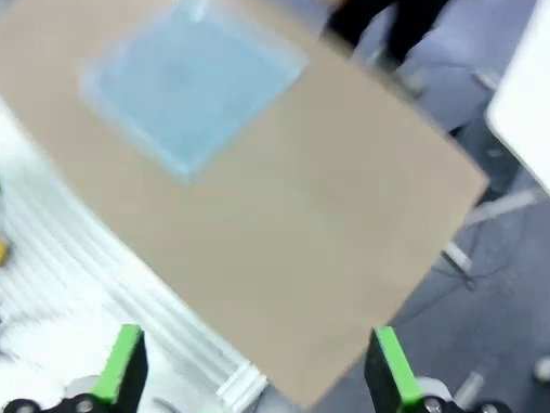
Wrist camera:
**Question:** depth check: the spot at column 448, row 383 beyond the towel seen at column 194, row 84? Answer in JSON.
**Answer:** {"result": true}

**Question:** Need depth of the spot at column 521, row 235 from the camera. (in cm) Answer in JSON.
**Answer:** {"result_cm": 173.7}

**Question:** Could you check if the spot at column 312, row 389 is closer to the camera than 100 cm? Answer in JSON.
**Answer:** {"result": true}

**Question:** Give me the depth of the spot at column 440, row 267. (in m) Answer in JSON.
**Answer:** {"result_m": 1.648}

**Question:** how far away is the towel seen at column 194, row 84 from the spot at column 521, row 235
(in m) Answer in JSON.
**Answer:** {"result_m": 1.784}

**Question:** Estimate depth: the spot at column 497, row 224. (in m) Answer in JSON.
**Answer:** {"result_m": 1.729}

